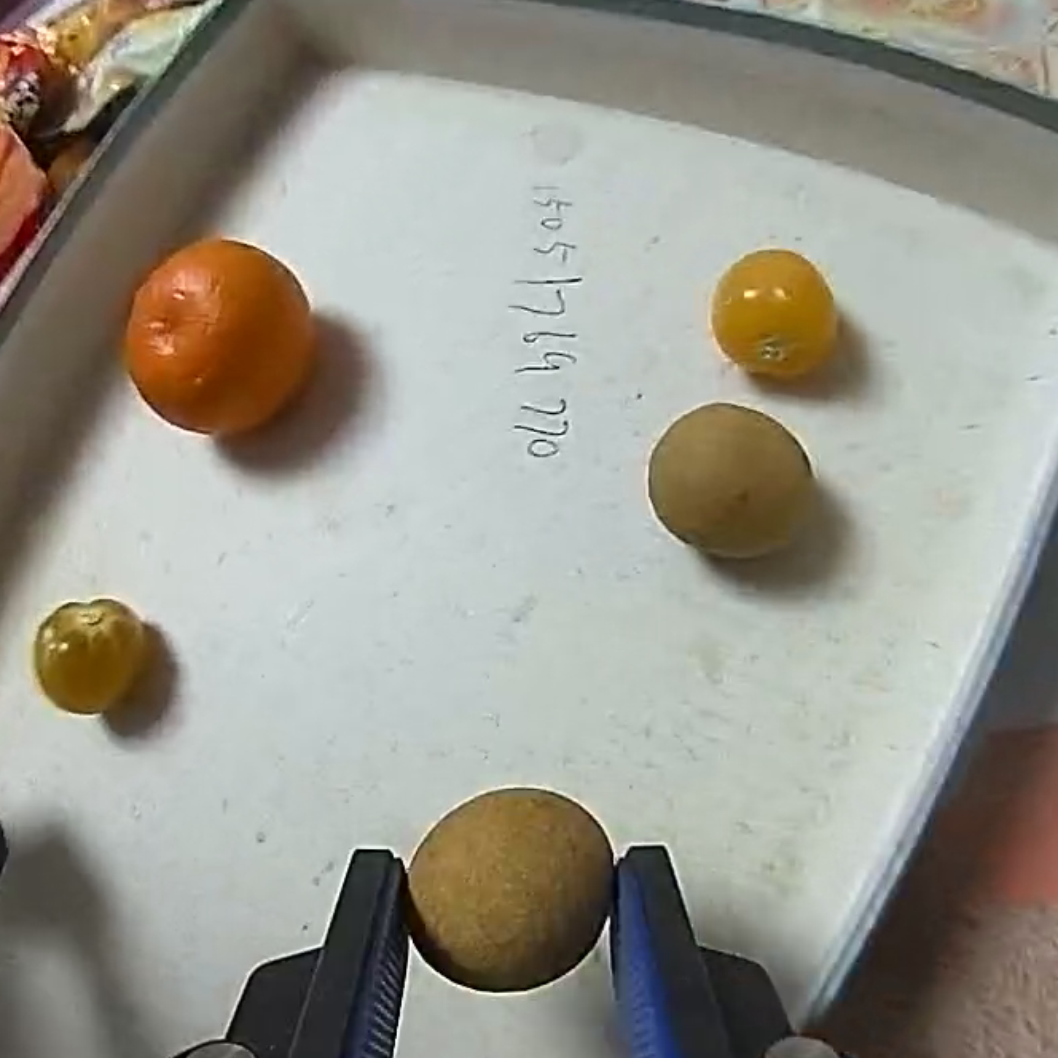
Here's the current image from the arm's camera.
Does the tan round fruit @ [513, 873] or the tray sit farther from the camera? Looks like the tray.
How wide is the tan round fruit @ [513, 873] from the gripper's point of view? 0.9 in or so.
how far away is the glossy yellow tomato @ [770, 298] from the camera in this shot 5.9 in, roughly.
